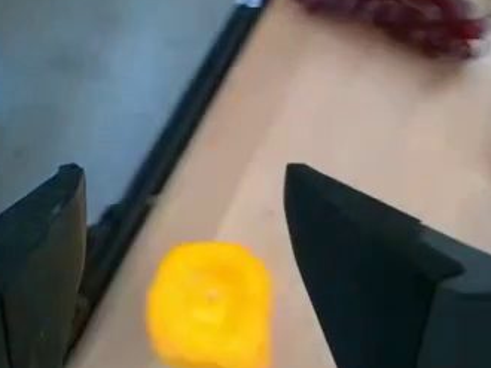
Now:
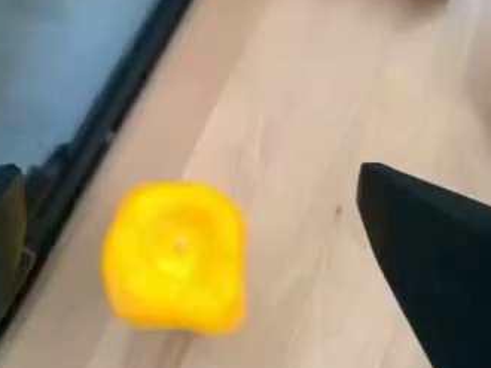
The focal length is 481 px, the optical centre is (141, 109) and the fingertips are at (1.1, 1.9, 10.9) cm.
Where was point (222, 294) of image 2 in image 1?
[251, 338]
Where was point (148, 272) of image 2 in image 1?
[186, 319]
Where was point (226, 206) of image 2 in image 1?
[254, 263]
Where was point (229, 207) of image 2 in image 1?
[257, 264]
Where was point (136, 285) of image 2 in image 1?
[175, 329]
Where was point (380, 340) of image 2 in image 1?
out of view
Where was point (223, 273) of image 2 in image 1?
[252, 320]
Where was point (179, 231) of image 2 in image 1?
[213, 285]
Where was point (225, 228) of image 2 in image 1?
[253, 282]
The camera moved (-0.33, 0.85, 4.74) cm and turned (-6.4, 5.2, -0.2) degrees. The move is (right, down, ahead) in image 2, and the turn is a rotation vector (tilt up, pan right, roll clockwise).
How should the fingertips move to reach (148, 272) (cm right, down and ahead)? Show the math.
Same point in image 1: (186, 319)
Lens distortion: small, but there's too little parallax to triangulate reliably
Estimated depth ≈ 21.3 cm
Right of the camera = (x - centre x) * depth / focal length = (148 - 141) * 21.3 / 481 = 0.3 cm
Down from the camera = (y - centre y) * depth / focal length = (272 - 109) * 21.3 / 481 = 7.2 cm
From the fingertips = (right, down, depth) - fingertips = (0.3, 7.2, 21.3) - (1.1, 1.9, 10.9) = (-0.8, 5.3, 10.4) cm
Would closing now pinch that exact spot? no
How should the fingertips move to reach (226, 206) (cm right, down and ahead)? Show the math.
Same point in image 1: (254, 263)
Lens distortion: small
With the camera's turn undone = (254, 263) rotated by (6.4, -5.2, 0.2) degrees = (206, 204)
Shift in x = 206 - 226 = -20 px
Pixels from centre = 206 - 141 = 65 px
Depth = (focal length * move right - pixels from centre * move ahead) / shift = (481 * (-0.33) - 65 * 4.74) / (-20) = (-158.73 - 308.1) / (-20) = -466.83 / (-20) = 23.3 cm
Right of the camera = (x - centre x) * depth / focal length = (226 - 141) * 23.3 / 481 = 4.1 cm
Down from the camera = (y - centre y) * depth / focal length = (206 - 109) * 23.3 / 481 = 4.7 cm
From the fingertips = (right, down, depth) - fingertips = (4.1, 4.7, 23.3) - (1.1, 1.9, 10.9) = (3.0, 2.8, 12.4) cm
Would closing now pinch that exact spot? no
